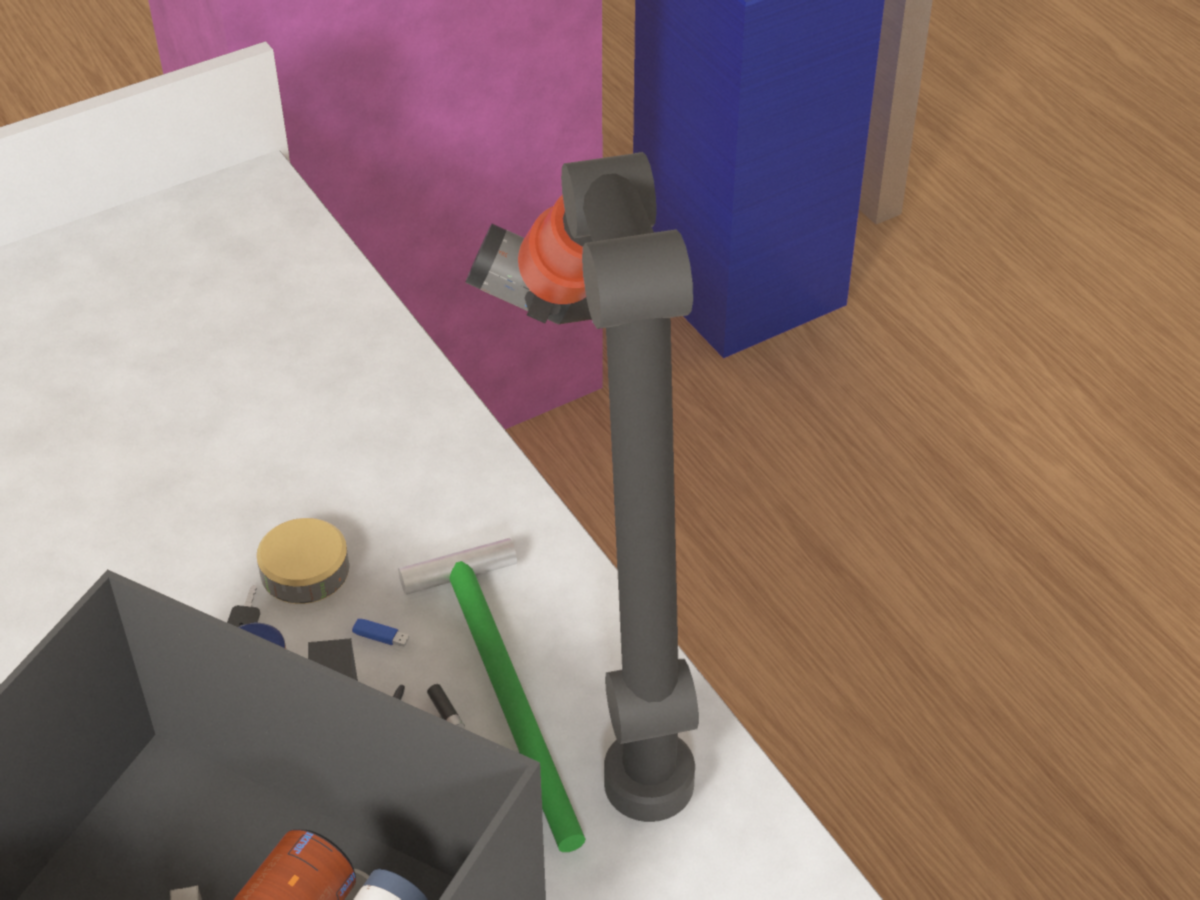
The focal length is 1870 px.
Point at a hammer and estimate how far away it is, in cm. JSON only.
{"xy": [500, 669], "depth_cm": 168.0}
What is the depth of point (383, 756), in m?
1.477
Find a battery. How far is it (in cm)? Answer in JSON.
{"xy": [444, 705], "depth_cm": 166.7}
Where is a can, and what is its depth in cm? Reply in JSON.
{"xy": [303, 560], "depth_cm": 175.7}
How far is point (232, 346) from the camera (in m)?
2.013
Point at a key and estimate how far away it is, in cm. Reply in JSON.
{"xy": [245, 611], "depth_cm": 175.5}
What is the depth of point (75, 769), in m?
1.558
